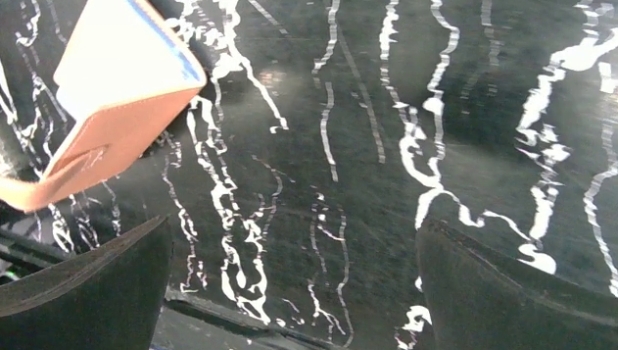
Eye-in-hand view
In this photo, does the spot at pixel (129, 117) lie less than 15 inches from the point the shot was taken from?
yes
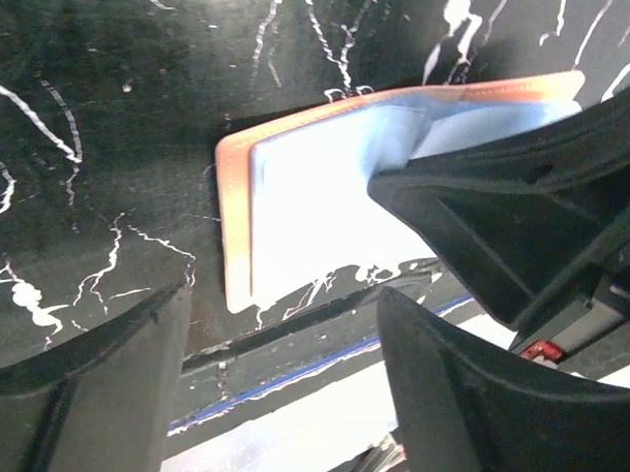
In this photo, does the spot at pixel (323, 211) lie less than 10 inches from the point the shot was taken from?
yes
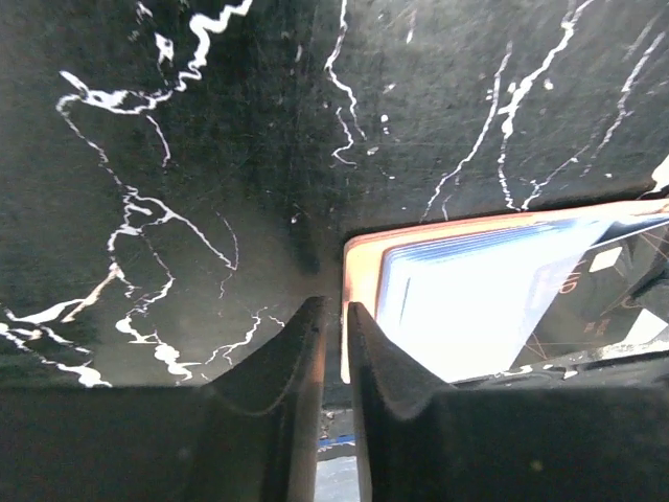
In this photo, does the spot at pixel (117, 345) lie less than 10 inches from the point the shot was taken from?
yes
